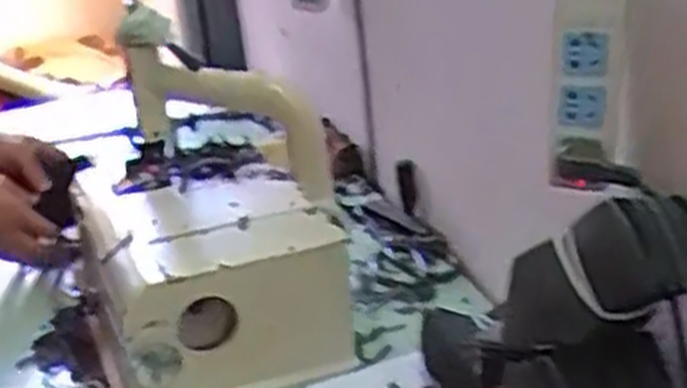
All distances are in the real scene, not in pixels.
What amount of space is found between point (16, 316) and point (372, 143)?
45.1 cm

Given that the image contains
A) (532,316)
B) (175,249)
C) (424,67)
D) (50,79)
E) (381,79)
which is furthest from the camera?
(50,79)

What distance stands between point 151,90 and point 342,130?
0.32m

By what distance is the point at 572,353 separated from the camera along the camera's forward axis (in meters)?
0.65

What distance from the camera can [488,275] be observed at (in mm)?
1071

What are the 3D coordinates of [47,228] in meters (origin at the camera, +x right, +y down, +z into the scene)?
(-0.322, 0.038, 1.050)

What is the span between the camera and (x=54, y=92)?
7.356 ft

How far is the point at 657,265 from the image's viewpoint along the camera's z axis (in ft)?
1.99

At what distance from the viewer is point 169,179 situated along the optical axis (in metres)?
0.97

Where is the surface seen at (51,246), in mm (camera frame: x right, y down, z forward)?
(-321, 57, 1063)

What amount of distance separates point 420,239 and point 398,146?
0.349 ft

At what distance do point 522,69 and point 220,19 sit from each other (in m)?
1.34

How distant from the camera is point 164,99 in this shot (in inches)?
36.85

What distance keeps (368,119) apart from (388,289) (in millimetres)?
209

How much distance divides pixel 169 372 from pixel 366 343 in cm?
18.5

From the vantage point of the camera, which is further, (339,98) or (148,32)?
(339,98)

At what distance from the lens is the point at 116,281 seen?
0.86 metres

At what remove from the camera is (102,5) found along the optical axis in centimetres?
211.1

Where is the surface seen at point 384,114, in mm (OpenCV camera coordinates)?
(45, -88, 1083)

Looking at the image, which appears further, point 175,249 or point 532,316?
point 175,249

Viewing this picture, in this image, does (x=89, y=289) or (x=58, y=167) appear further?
(x=58, y=167)

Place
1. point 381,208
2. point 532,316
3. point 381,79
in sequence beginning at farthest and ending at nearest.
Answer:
point 381,208, point 381,79, point 532,316

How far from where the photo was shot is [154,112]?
942mm
